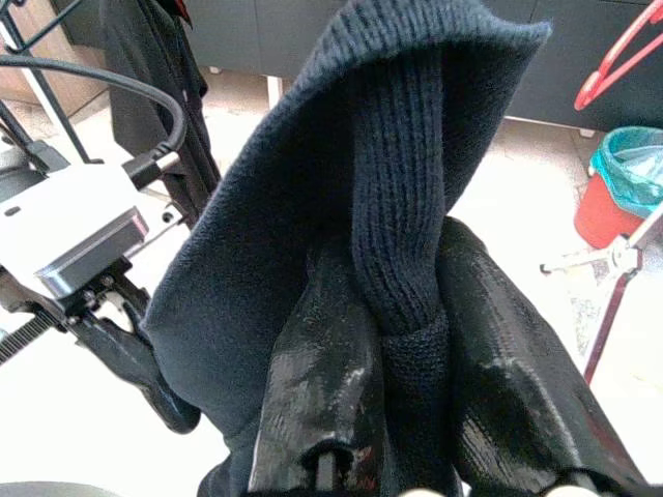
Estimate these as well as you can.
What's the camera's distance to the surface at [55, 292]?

It's about 147 millimeters away.

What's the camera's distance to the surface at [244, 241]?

It's about 87 millimeters away.

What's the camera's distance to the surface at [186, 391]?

It's about 138 millimeters away.

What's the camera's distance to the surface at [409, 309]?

It's about 63 millimeters away.

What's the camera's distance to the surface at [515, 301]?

It's about 63 millimeters away.

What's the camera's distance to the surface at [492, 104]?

It's about 65 millimeters away.

